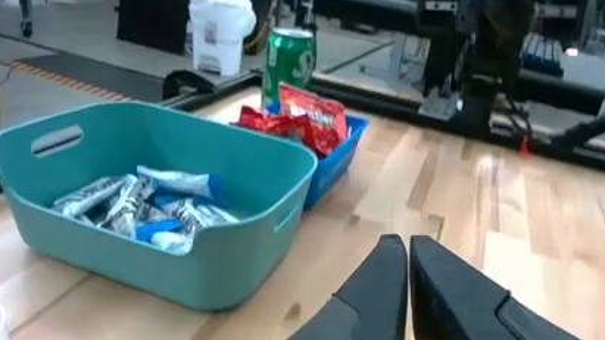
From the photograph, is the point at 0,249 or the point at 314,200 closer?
the point at 0,249

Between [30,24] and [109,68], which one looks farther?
[30,24]

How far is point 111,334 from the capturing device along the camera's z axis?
302 millimetres

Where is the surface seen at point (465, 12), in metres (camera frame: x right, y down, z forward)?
(0.178, -0.172, 0.500)

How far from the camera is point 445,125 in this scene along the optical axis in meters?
0.721

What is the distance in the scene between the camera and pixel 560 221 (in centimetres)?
49.7

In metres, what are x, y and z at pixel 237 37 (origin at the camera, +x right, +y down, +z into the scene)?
(-0.489, -1.031, 3.808)

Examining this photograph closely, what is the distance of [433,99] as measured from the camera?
2.605 feet

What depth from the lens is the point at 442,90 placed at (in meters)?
0.827

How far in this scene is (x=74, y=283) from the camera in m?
0.340

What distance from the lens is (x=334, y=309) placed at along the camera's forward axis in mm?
70

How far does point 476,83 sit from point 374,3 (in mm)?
472

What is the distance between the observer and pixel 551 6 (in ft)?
1.577

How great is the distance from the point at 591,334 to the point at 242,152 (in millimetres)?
313

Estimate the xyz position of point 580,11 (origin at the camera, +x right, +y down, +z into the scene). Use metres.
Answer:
(0.291, -0.167, 0.464)

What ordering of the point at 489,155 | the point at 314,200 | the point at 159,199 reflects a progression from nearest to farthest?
the point at 159,199 < the point at 314,200 < the point at 489,155

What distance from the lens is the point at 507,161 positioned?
645 millimetres

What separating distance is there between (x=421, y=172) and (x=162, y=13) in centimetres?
414.9

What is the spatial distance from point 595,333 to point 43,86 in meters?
3.502

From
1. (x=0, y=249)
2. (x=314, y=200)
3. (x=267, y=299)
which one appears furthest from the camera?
(x=314, y=200)

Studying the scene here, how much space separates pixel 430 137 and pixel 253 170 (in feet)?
1.207

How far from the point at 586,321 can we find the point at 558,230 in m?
0.151
